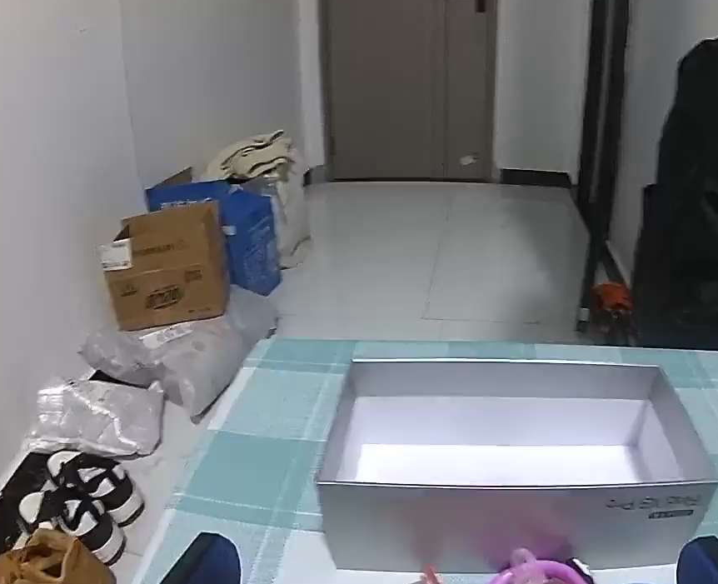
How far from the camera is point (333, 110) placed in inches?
97.73

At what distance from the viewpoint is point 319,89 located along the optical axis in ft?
7.915

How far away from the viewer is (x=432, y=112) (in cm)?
237.5

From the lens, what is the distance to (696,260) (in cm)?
48.0

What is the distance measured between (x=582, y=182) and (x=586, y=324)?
4.019ft

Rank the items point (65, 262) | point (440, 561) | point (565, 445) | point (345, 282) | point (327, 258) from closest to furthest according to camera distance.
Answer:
1. point (440, 561)
2. point (565, 445)
3. point (65, 262)
4. point (345, 282)
5. point (327, 258)

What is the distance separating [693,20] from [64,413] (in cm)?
144.3

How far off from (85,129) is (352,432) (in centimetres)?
109.1

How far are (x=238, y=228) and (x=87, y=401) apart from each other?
57.0 centimetres

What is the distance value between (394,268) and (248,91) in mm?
940

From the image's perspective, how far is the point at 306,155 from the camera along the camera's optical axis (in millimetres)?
2573

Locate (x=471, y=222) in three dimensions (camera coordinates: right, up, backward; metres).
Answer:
(0.424, 0.273, -1.940)

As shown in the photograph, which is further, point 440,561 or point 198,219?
point 198,219

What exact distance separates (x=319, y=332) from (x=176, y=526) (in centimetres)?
101.9

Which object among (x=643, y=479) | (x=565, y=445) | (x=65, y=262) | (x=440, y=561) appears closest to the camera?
(x=440, y=561)

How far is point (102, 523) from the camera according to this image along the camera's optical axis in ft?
2.257

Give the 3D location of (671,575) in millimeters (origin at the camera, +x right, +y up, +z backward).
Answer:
(153, -136, -190)

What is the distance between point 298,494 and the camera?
0.902ft

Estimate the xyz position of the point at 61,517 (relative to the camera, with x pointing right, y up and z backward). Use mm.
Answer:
(-520, -335, -697)

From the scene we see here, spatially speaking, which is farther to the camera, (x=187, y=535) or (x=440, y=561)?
(x=187, y=535)

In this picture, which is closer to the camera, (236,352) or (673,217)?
(673,217)

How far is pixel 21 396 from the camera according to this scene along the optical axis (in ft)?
2.827

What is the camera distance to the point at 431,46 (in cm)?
223.4
